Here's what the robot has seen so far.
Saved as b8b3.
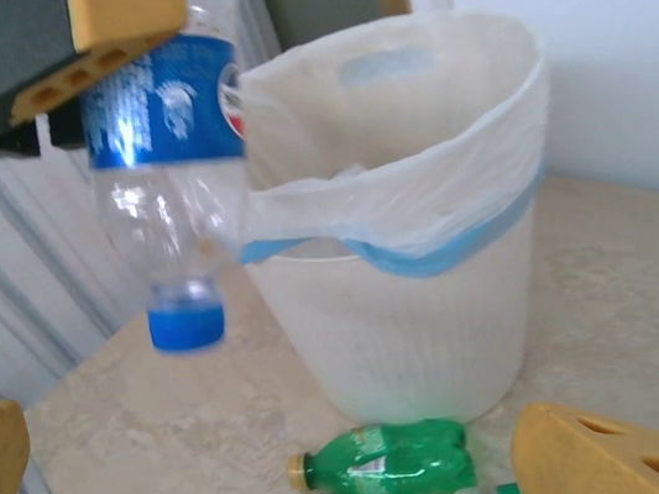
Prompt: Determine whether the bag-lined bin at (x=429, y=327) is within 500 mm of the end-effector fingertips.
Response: Yes

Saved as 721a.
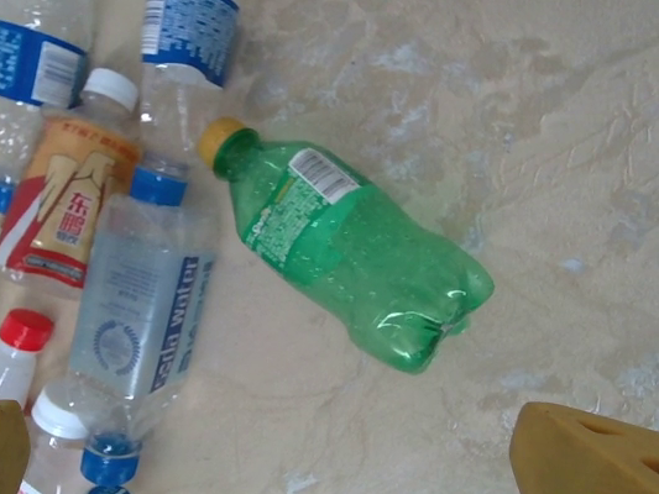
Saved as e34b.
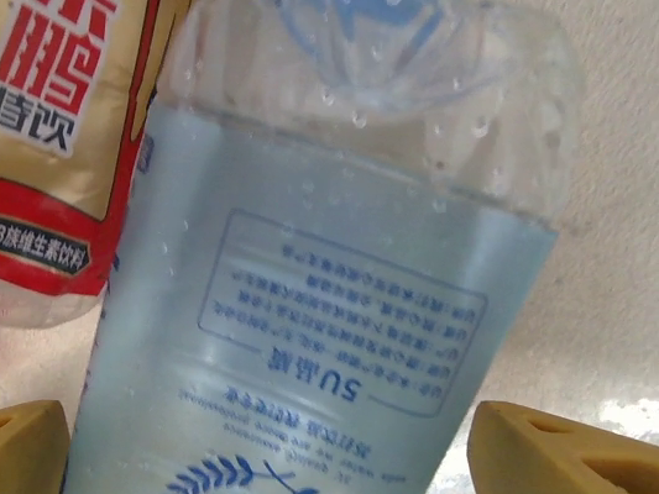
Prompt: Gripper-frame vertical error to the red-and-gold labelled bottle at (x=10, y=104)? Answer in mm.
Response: 61 mm up

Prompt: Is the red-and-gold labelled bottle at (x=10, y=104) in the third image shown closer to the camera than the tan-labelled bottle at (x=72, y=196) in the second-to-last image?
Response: Yes

